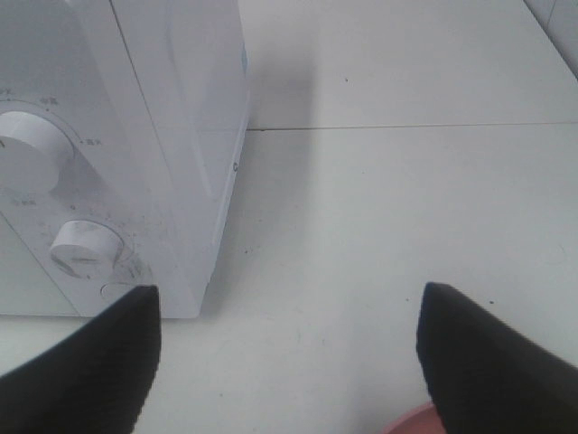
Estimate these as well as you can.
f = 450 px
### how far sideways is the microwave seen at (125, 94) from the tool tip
7.5 cm left

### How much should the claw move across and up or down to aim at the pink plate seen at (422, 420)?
8.0 cm right, 14.3 cm down

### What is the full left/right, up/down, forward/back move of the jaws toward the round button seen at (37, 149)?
11.1 cm left, 2.0 cm up, 9.9 cm forward

